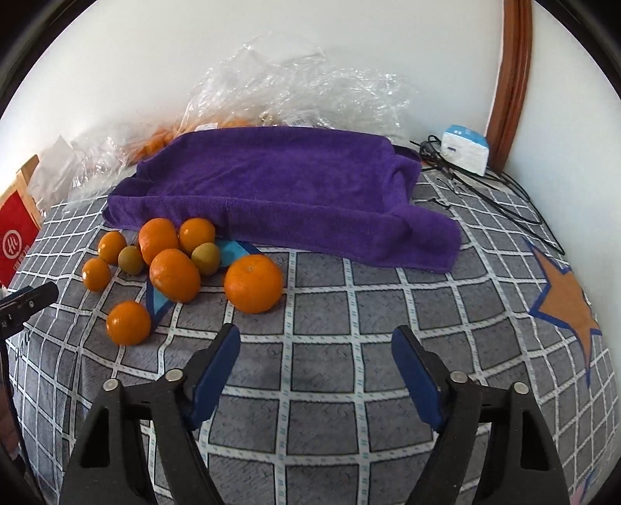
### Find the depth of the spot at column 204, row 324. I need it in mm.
147 millimetres from the camera.

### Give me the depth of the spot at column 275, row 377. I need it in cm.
About 12.7 centimetres from the camera.

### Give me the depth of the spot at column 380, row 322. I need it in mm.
That's 152 millimetres.

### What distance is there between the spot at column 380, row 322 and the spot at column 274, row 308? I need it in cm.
About 7.2 centimetres, straight-line.

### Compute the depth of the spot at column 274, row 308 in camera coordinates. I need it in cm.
Depth: 15.9 centimetres.

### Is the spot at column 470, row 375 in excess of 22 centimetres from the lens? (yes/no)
No.

